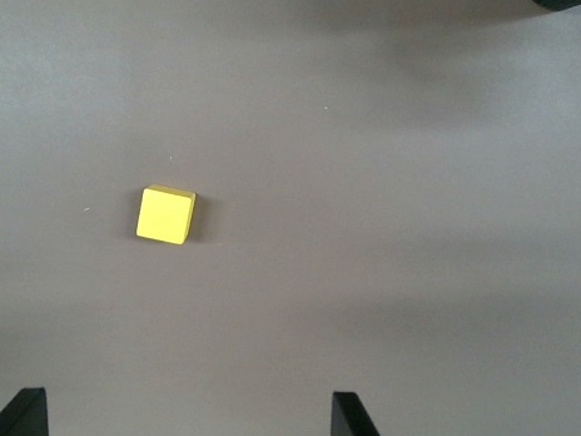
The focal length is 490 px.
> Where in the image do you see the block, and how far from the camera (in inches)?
(x=164, y=213), 19.3 in
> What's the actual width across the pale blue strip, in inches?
I can't spot any pale blue strip.
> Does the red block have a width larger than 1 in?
I can't spot any red block.
